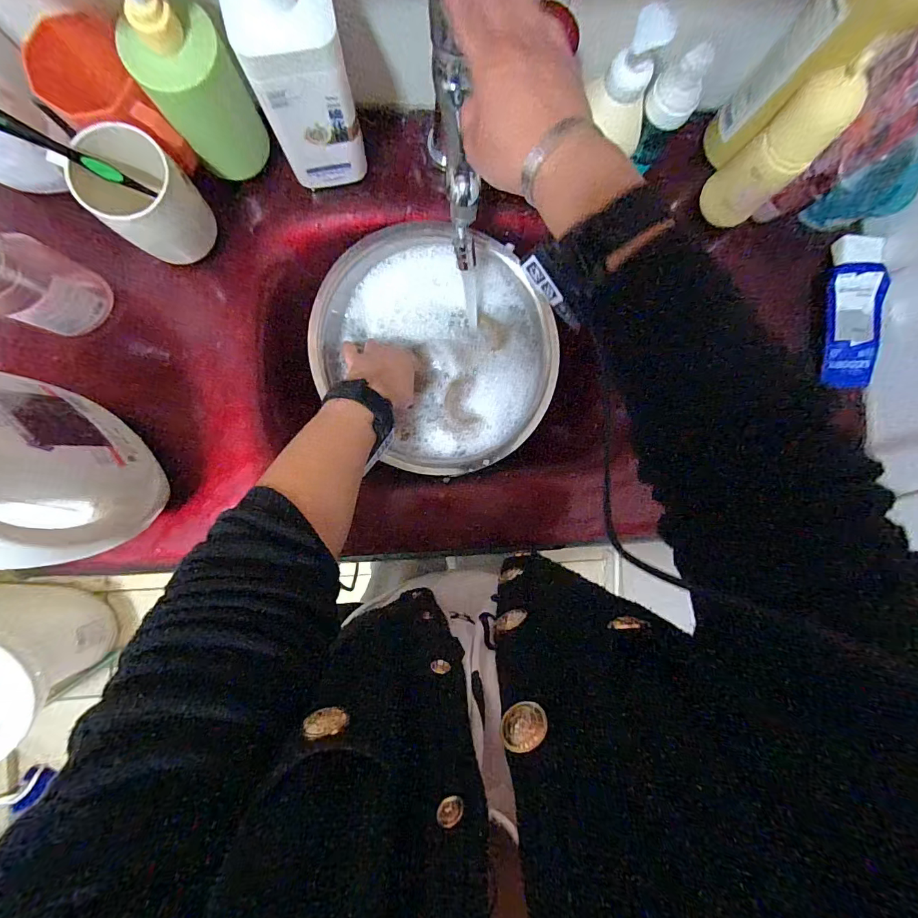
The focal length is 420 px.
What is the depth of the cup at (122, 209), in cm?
41.0
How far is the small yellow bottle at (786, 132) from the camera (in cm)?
41.8
